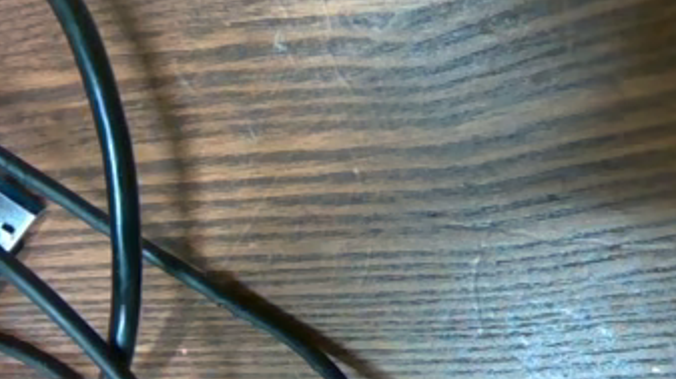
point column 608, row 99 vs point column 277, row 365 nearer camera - Point column 608, row 99.
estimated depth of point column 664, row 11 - 3.5 inches.
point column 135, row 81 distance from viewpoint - 5.0 inches.
